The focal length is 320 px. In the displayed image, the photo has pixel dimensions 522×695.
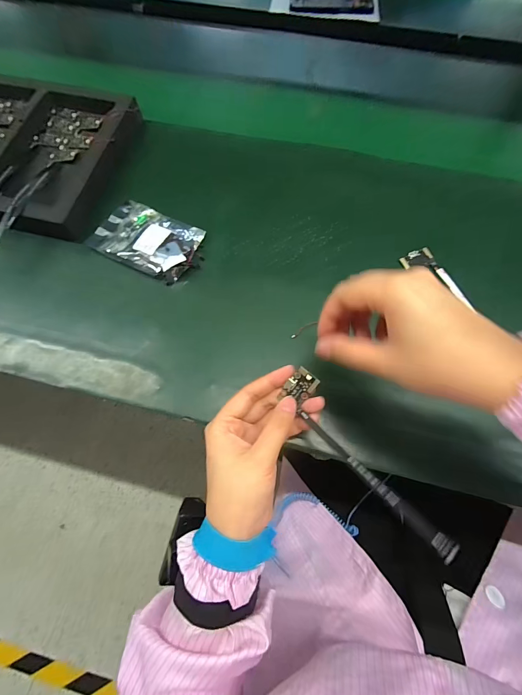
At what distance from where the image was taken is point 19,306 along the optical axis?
0.360 meters

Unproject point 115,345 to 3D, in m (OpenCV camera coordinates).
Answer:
(-0.155, -0.002, 0.343)

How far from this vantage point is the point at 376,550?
0.391 metres

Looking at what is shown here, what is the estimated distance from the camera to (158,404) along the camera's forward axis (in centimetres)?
31.3

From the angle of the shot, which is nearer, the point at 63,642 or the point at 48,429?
the point at 63,642

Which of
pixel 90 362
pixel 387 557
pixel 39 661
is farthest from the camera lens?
pixel 39 661

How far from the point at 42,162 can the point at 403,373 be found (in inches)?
20.41

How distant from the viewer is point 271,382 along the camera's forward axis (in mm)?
271

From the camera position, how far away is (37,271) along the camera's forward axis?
0.368 meters

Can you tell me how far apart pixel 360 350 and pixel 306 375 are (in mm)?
59

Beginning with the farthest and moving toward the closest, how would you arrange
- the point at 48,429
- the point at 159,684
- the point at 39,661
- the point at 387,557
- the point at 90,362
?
the point at 48,429
the point at 39,661
the point at 387,557
the point at 90,362
the point at 159,684

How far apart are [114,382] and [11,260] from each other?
195mm

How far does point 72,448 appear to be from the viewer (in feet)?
3.325

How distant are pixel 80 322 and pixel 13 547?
0.964 m

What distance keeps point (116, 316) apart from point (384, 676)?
38.4 cm

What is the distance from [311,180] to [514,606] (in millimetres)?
537

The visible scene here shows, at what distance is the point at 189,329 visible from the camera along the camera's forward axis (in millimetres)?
353

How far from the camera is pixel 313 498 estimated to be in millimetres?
444

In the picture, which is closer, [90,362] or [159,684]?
[159,684]

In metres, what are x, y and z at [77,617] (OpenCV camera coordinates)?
(-0.476, 0.702, 0.834)

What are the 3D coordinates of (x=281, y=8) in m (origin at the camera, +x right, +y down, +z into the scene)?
(0.038, -0.635, 0.601)

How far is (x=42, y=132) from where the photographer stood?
44.3 centimetres
